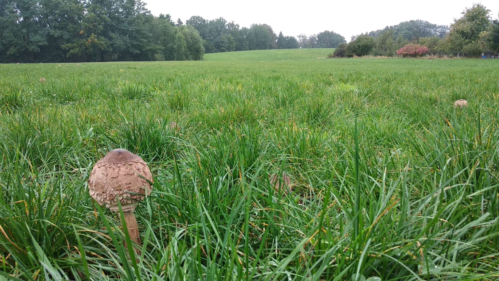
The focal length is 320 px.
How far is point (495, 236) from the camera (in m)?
0.421
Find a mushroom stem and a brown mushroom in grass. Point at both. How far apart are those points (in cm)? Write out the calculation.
Mushroom stem: at (132, 228), depth ~ 43.3 cm
Brown mushroom in grass: at (121, 185), depth ~ 42.6 cm
Difference in the image plane ~ 6.2 cm
Depth difference = 43.3 - 42.6 = 0.7 cm
Distance = sqrt(difference in the image plane**2 + depth difference**2) = sqrt(6.2**2 + 0.7**2) = 6.2 cm
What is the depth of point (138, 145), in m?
0.501
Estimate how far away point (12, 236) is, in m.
0.423
